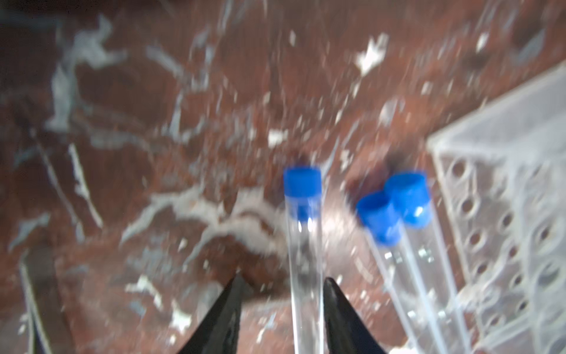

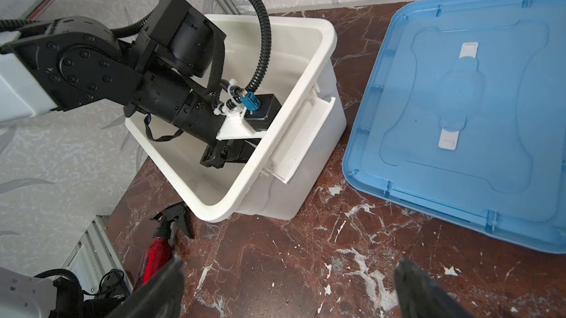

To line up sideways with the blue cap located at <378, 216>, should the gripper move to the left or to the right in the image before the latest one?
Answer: Right
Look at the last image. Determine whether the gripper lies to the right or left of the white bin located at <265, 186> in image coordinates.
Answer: Right
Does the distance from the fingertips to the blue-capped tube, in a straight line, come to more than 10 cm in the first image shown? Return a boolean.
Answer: False
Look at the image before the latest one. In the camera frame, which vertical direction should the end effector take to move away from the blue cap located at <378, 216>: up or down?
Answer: Down
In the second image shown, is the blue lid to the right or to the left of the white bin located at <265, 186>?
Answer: Right
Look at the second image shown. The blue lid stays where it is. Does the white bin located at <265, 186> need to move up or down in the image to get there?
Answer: Up
